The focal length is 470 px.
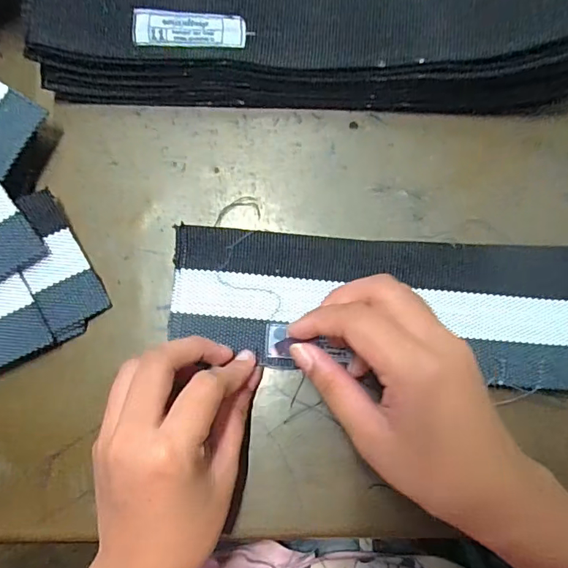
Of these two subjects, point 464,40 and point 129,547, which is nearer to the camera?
point 129,547

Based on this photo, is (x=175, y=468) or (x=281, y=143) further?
(x=281, y=143)

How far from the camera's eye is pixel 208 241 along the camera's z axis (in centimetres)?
27.8

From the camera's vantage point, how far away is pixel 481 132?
292 millimetres

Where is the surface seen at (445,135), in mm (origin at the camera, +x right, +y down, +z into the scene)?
(96, -84, 292)

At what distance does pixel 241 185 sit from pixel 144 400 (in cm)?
14.3

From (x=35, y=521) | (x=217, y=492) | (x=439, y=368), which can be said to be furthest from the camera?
(x=35, y=521)

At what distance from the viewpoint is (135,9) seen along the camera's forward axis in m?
0.285

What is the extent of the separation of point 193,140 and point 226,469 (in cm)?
19.2

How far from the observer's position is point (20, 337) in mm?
266

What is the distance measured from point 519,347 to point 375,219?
11.0 centimetres

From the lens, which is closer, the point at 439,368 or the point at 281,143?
the point at 439,368

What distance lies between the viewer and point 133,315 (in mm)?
278

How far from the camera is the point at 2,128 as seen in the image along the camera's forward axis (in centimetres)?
27.6

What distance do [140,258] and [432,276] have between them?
17.5cm

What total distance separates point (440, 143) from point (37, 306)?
0.252 meters

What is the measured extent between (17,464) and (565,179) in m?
0.363

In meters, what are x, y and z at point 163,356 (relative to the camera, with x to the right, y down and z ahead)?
(-0.057, 0.036, 0.220)

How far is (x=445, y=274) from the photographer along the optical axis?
0.281 metres

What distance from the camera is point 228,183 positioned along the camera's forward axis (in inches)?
11.45

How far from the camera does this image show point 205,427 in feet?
0.682

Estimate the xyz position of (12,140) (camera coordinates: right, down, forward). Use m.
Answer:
(-0.149, -0.075, 0.275)

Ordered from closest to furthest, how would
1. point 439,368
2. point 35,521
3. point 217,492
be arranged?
point 439,368
point 217,492
point 35,521
